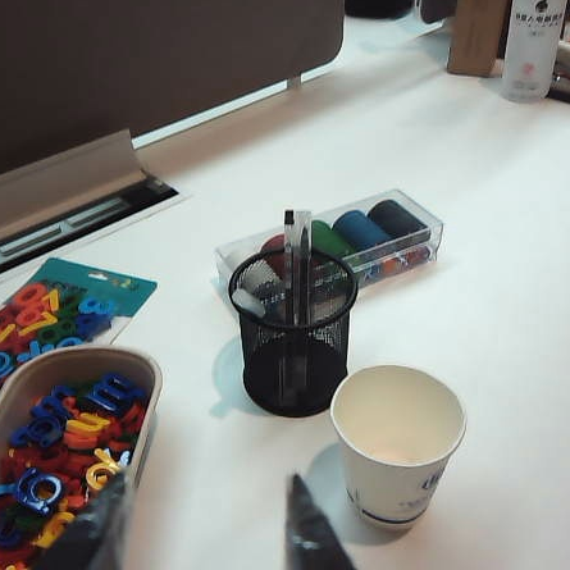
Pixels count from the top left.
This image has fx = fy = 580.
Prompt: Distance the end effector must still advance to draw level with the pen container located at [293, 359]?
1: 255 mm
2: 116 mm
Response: 1: 255 mm

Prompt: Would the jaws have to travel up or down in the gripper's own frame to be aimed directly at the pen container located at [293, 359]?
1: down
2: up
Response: 1: down

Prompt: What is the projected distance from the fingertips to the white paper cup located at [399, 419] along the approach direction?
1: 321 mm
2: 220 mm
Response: 2: 220 mm

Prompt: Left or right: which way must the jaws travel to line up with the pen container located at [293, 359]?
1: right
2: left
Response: 1: right

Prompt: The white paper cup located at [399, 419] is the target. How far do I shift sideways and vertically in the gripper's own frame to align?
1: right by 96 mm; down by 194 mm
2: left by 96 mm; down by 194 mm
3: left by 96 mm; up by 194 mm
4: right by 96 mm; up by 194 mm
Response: 1: right by 96 mm; down by 194 mm

